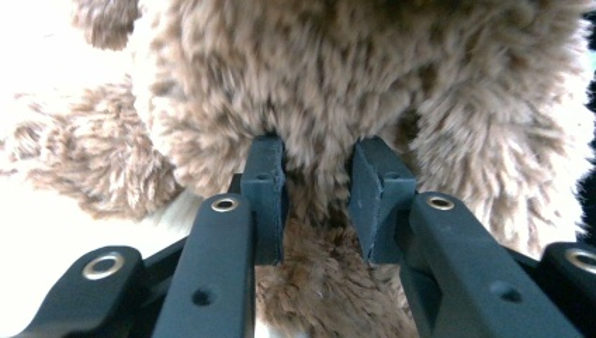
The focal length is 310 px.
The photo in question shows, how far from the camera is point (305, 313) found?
0.354 feet

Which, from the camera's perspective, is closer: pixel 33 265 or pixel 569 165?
pixel 569 165

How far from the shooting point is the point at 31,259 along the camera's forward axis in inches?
5.45

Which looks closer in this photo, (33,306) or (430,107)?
(430,107)

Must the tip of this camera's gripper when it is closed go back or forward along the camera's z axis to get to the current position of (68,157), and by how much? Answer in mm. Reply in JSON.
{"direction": "forward", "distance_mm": 27}

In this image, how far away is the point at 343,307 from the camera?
4.25 inches

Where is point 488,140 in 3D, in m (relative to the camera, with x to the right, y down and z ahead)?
(0.061, -0.009, 0.097)

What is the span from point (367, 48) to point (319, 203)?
0.053 meters

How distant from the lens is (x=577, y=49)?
91mm

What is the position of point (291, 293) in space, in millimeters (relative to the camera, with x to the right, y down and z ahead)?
(-2, 45, 110)

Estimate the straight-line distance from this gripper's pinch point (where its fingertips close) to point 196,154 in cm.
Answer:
4.1

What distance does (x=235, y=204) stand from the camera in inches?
2.95

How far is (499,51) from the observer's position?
0.300 feet

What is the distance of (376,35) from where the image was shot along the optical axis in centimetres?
9.0

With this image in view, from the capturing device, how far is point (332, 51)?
0.297ft

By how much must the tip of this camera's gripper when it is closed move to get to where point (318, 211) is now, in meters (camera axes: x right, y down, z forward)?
(0.003, 0.020, 0.004)

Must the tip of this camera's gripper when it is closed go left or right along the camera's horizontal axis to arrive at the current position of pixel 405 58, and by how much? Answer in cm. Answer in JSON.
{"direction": "right", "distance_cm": 2.8}

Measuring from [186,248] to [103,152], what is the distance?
0.337 feet

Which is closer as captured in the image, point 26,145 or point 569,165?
point 569,165

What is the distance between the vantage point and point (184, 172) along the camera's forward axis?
4.50 inches

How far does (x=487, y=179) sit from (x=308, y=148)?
0.058 m

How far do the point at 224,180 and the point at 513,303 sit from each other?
0.089m

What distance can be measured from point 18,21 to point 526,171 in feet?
1.094

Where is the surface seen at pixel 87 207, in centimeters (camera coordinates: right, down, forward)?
(-9.9, 1.8, 14.3)

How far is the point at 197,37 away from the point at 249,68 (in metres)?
0.019
